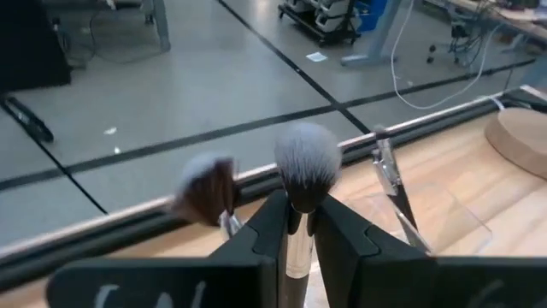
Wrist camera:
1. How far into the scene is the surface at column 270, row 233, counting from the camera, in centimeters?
7.0 cm.
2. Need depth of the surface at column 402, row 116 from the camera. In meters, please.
That's 2.029 m.
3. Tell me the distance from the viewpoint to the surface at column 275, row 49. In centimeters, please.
Depth: 257.8 cm.
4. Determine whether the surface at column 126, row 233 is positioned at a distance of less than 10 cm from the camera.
nope
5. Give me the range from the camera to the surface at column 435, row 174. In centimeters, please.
It's about 35.4 cm away.
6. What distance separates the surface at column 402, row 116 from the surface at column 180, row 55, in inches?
About 71.5 in.
